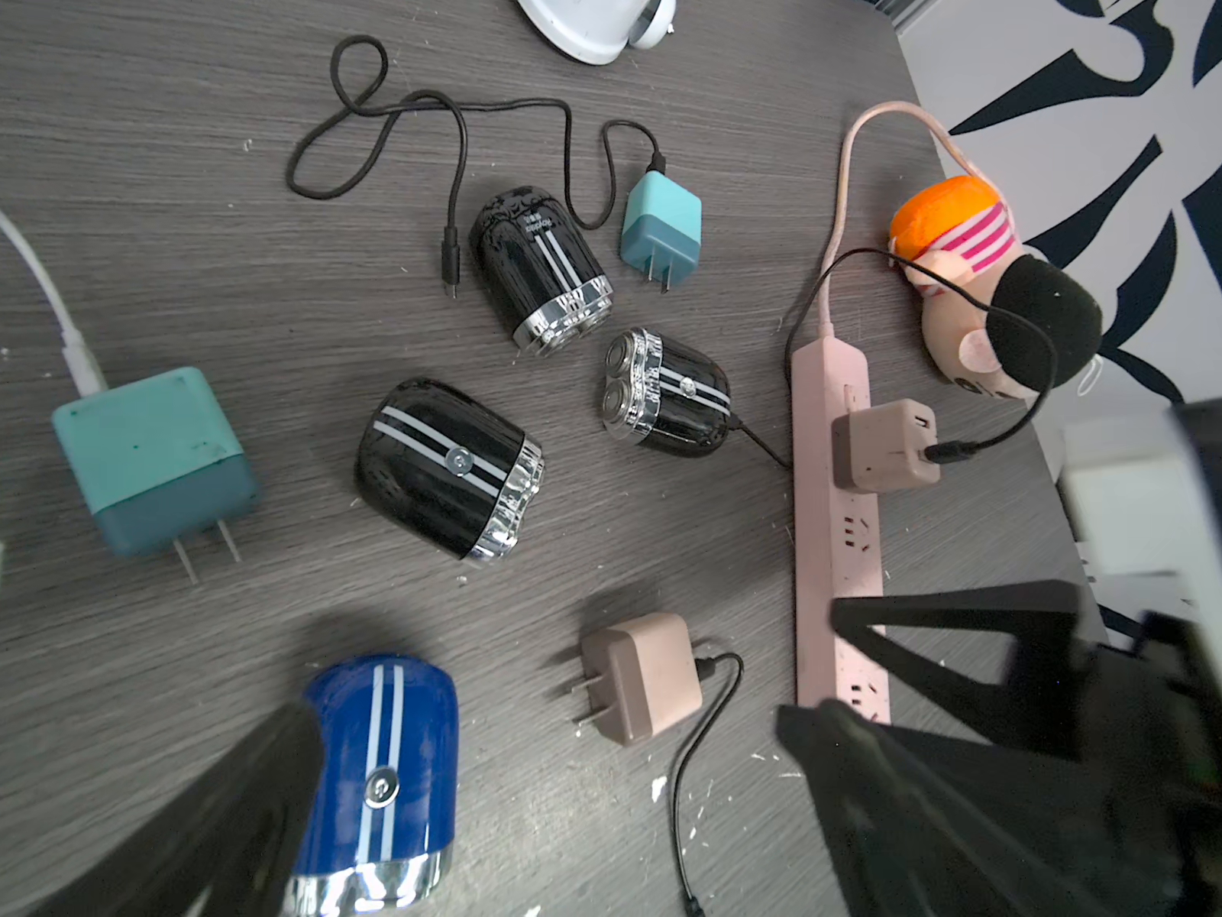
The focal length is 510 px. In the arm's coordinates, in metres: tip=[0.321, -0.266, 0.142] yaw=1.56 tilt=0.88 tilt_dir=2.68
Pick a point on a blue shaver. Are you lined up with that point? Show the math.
Blue shaver: at (383, 763)
Going straight down, the gripper lands at: (428, 677)
Offset right in the picture ≈ -0.014 m
Offset up in the picture ≈ -0.022 m
Picture right, in the arm's axes = (cos(yaw), sin(yaw)) = (cos(1.56), sin(1.56)) = (0.011, 1.000)
Picture up, in the arm's axes = (-sin(yaw), cos(yaw)) = (-1.000, 0.011)
Move = offset right × picture right + offset up × picture up = -0.014 × (0.011, 1.000) + (-0.022) × (-1.000, 0.011) = (0.022, -0.014) m
New position = tip + move = (0.321, -0.266) + (0.022, -0.014) = (0.343, -0.280) m
Length of the move = √(0.022² + (-0.014)²) = 0.026 m
Lined up (within 0.02 m)? 0.026 ≥ 0.02, so no
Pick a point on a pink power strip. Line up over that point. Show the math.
Pink power strip: at (829, 508)
Going straight down, the gripper lands at: (428, 677)
Offset right in the picture ≈ 0.230 m
Offset up in the picture ≈ 0.072 m
Picture right, in the arm's axes = (cos(yaw), sin(yaw)) = (cos(1.56), sin(1.56)) = (0.011, 1.000)
Picture up, in the arm's axes = (-sin(yaw), cos(yaw)) = (-1.000, 0.011)
Move = offset right × picture right + offset up × picture up = 0.230 × (0.011, 1.000) + 0.072 × (-1.000, 0.011) = (-0.069, 0.231) m
New position = tip + move = (0.321, -0.266) + (-0.069, 0.231) = (0.252, -0.035) m
Length of the move = √((-0.069)² + 0.231²) = 0.241 m
Lined up before the move (within 0.02 m)? 0.241 ≥ 0.02, so no
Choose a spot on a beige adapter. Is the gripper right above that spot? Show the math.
Beige adapter: at (887, 445)
Going straight down, the gripper lands at: (428, 677)
Offset right in the picture ≈ 0.233 m
Offset up in the picture ≈ 0.100 m
Picture right, in the arm's axes = (cos(yaw), sin(yaw)) = (cos(1.56), sin(1.56)) = (0.011, 1.000)
Picture up, in the arm's axes = (-sin(yaw), cos(yaw)) = (-1.000, 0.011)
Move = offset right × picture right + offset up × picture up = 0.233 × (0.011, 1.000) + 0.100 × (-1.000, 0.011) = (-0.097, 0.234) m
New position = tip + move = (0.321, -0.266) + (-0.097, 0.234) = (0.224, -0.032) m
Length of the move = √((-0.097)² + 0.234²) = 0.253 m
Lined up (within 0.02 m)? 0.253 ≥ 0.02, so no
